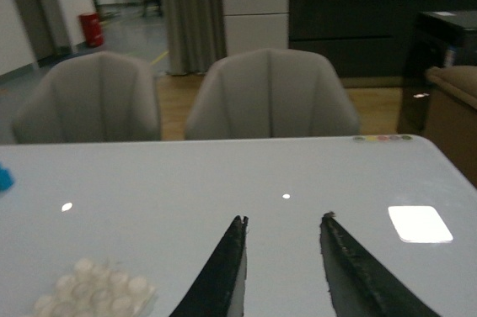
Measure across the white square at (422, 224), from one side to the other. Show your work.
Real span ≈ 8.3 cm
Edges: (393, 224), (444, 224)
Span in pixels = 444 - 393 = 51 px
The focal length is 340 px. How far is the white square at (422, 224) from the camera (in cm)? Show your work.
Distance = focal length * real span / span in pixels = 340 * 8.3 / 51 = 55.3 cm
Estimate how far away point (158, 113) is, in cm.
95.7
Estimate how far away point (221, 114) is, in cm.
95.1
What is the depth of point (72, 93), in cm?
100.4
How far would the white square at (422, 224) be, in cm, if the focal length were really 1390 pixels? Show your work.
Distance = focal length * real span / span in pixels = 1390 * 8.3 / 51 = 226.2 cm
